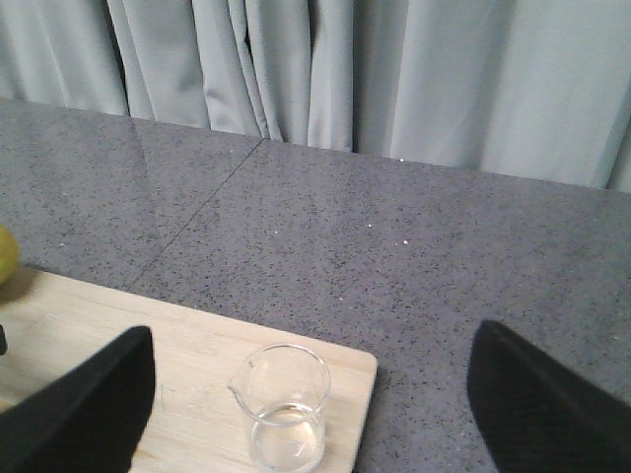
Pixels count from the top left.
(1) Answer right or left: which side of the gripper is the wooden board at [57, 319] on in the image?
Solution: left
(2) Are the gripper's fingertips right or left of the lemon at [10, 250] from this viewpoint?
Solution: right
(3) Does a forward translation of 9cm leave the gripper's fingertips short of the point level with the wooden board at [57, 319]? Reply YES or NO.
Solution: YES
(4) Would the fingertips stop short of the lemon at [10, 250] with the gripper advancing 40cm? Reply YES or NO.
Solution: NO
